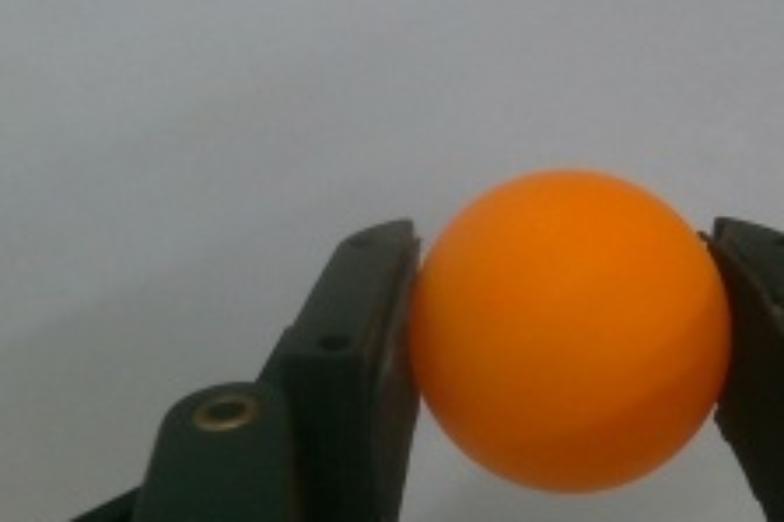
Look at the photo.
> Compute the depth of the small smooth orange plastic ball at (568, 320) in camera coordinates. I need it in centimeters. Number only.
7.9
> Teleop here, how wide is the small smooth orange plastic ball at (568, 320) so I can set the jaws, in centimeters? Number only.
3.6
